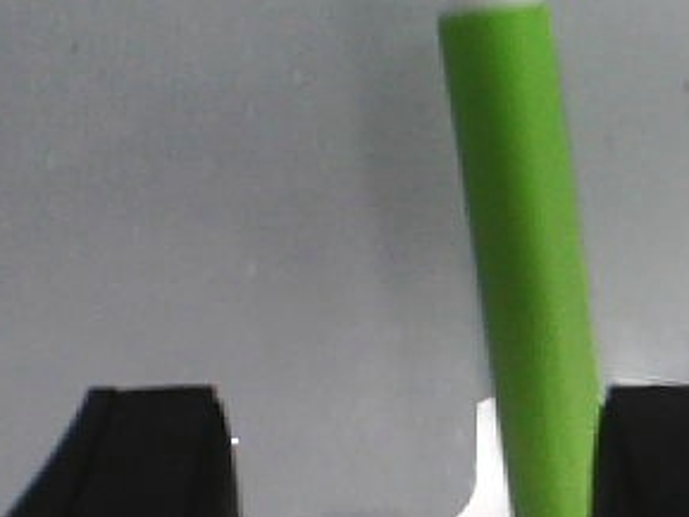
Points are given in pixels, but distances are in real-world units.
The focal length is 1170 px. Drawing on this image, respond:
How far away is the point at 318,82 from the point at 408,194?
0.86 inches

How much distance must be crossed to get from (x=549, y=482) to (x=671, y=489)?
0.084m

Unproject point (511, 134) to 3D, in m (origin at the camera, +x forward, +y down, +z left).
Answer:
(0.168, -0.018, -0.024)

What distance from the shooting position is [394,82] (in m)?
0.176

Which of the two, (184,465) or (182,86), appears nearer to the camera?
(184,465)

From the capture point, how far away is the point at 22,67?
0.177 meters

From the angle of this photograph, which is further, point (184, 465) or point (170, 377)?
point (170, 377)

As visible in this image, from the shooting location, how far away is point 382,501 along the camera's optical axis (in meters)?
0.186

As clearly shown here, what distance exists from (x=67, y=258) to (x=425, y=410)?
6.0 cm

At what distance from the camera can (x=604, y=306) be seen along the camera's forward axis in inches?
7.10

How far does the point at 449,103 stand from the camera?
17.4 centimetres

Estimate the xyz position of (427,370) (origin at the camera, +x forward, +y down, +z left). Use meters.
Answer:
(0.183, 0.017, -0.013)

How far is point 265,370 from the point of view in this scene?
18.3cm

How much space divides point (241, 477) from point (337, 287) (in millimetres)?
33

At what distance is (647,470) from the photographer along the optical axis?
9.7 centimetres

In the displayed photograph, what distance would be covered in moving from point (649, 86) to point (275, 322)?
67 millimetres

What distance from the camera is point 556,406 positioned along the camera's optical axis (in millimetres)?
175

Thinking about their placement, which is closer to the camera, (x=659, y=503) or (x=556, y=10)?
(x=659, y=503)

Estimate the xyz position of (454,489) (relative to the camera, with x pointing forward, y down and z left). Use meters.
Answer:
(0.186, 0.036, -0.017)

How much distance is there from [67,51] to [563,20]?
75 millimetres

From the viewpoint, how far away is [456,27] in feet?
0.547
